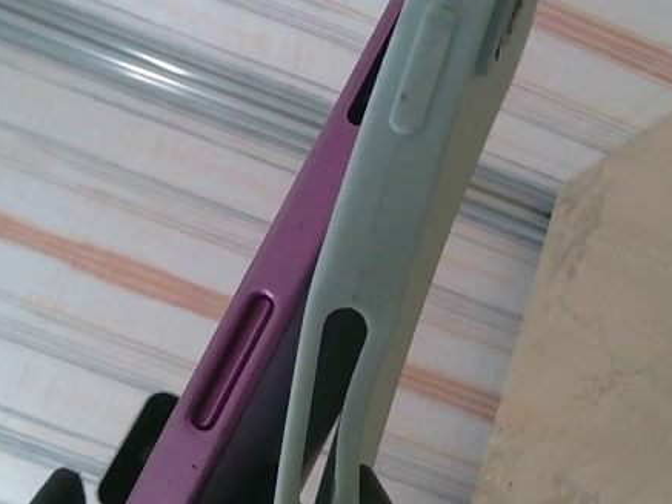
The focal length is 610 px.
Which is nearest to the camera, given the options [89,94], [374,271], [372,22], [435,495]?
[374,271]

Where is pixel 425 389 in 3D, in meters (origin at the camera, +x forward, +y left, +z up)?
(0.728, -0.107, -0.167)

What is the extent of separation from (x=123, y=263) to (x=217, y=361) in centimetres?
66.8

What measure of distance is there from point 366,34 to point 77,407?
510 millimetres

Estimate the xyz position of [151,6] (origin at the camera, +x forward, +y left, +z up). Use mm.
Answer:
(679, 205, 271)

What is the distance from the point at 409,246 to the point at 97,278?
2.279 ft

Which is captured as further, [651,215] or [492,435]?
[492,435]

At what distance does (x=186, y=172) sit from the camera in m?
0.748

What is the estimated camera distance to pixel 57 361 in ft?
2.216

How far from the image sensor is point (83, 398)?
2.197ft

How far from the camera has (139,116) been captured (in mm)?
757

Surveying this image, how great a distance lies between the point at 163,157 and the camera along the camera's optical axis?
0.749 metres

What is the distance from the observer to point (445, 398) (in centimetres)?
72.9

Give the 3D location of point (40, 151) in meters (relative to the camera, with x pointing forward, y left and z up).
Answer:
(0.729, 0.360, 0.122)

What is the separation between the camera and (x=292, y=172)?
76.6 centimetres

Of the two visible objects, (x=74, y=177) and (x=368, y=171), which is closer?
(x=368, y=171)

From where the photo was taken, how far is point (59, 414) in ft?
2.171

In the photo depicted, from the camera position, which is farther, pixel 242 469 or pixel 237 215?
pixel 237 215

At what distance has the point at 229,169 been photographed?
0.756 metres

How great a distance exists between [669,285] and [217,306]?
1.536 feet

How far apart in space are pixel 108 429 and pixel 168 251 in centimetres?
21.8

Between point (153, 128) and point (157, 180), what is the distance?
6.8 cm

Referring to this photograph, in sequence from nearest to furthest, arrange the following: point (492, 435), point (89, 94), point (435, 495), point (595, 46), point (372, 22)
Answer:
point (595, 46) → point (372, 22) → point (492, 435) → point (435, 495) → point (89, 94)
